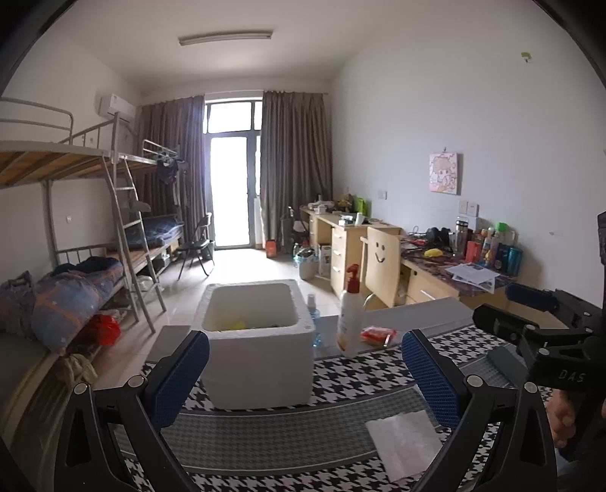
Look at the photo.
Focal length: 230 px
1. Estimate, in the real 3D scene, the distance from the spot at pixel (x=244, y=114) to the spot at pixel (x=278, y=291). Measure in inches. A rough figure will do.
around 155 inches
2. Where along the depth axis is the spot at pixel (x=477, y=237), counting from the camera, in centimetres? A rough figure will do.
around 108 centimetres
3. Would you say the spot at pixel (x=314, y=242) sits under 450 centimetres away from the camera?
yes
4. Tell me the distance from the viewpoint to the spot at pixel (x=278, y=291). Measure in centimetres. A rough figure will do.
around 43 centimetres
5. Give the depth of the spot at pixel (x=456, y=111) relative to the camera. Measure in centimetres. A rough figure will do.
around 108 centimetres
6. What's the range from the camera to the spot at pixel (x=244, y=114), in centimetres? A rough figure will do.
around 326 centimetres
